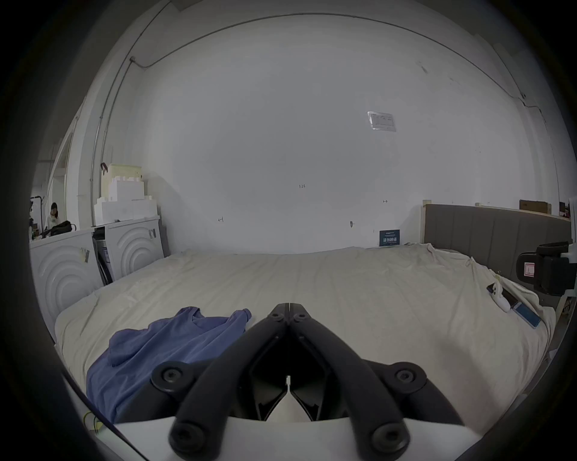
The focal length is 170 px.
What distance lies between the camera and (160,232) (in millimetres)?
1333

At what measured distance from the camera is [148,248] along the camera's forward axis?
3.464ft

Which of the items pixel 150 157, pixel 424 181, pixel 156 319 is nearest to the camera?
pixel 156 319

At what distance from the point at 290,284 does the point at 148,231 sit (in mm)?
1217

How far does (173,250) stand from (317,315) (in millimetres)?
1475

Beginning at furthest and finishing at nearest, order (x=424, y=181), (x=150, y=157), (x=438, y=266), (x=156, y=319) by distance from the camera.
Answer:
(x=150, y=157) > (x=424, y=181) > (x=438, y=266) > (x=156, y=319)

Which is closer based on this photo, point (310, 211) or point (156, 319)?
point (156, 319)

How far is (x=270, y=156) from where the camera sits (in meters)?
1.143

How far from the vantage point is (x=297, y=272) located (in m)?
0.801

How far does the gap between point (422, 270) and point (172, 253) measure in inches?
73.48

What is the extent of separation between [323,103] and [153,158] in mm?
1648

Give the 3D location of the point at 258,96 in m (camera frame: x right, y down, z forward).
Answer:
(-0.245, -1.073, 1.067)

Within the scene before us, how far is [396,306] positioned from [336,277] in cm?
31.0

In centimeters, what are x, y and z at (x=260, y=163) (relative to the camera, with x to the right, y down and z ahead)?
(-20.5, -49.1, 115.8)

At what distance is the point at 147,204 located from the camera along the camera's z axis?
3.649ft

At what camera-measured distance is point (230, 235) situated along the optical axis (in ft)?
4.143

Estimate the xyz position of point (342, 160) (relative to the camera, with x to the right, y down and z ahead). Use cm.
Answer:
(37.2, -49.5, 109.7)

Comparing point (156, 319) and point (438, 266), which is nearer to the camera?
point (156, 319)

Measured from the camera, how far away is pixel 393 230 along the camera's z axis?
1125 mm

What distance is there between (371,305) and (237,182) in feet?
3.751

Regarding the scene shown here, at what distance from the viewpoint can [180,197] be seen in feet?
4.163

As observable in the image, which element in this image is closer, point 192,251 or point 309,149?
point 309,149

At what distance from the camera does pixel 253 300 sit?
0.556m
